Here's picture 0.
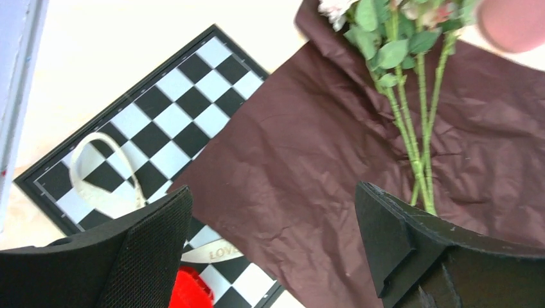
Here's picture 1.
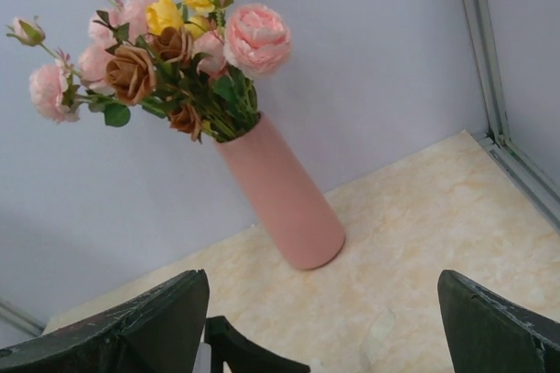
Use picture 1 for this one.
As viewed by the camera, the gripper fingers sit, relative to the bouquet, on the right.
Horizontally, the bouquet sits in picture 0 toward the right.
